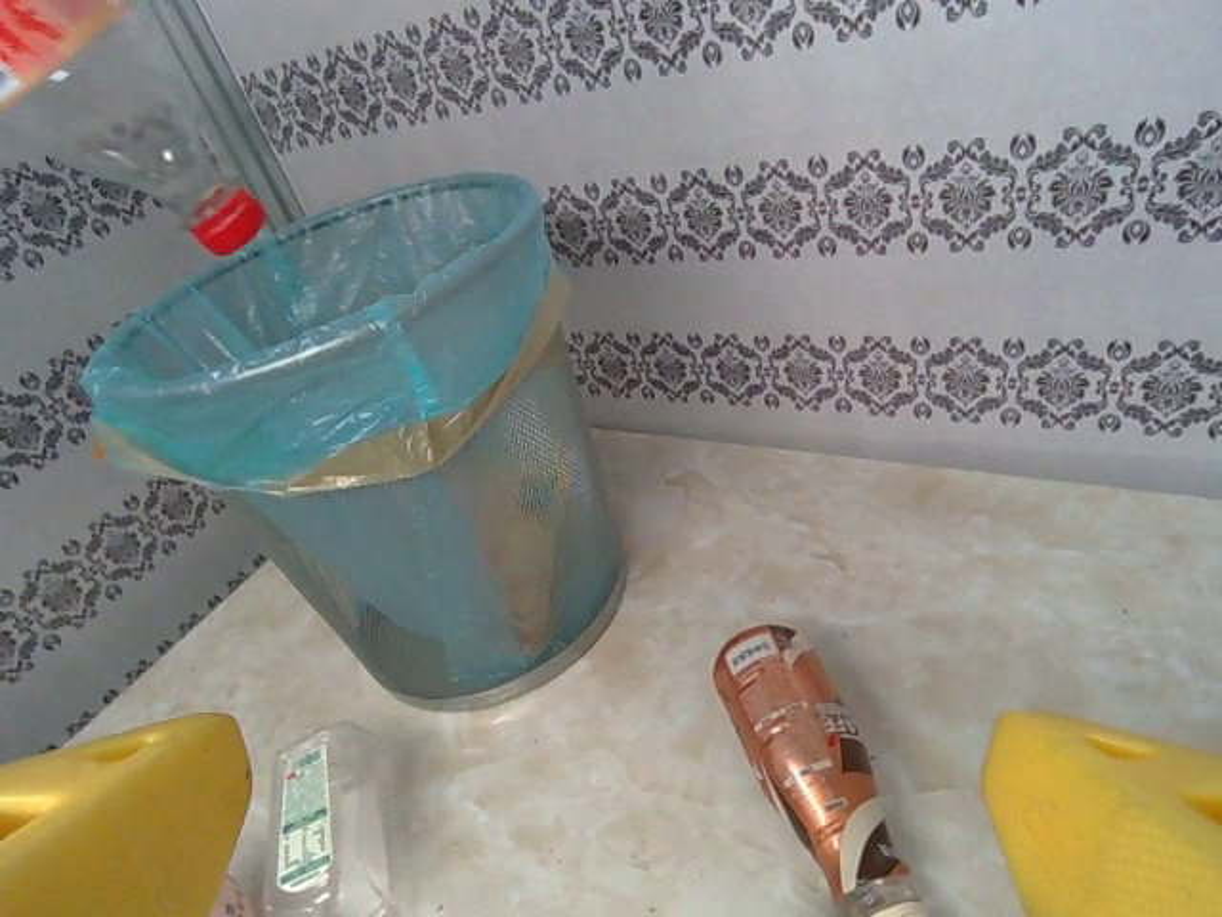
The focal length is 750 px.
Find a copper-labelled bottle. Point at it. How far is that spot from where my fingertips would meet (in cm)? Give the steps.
Where the fingertips would meet: at (616, 750), depth ≈ 9.3 cm
Copper-labelled bottle: at (799, 749), depth ≈ 36.5 cm
Forward = object depth - fingertip depth = 36.5 - 9.3 = 27.2 cm
Right of the fingertips ≈ 9.1 cm
Down from the fingertips ≈ 10.3 cm
Distance = √(forward² + right² + down²) = √(27.2² + 9.1² + 10.3²) = 30.5 cm
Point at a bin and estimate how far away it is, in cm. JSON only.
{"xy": [382, 440], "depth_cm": 36.1}
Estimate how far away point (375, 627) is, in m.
0.455
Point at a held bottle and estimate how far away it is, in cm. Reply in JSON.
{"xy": [115, 96], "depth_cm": 22.9}
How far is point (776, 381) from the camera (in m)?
0.614
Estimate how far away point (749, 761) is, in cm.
42.5
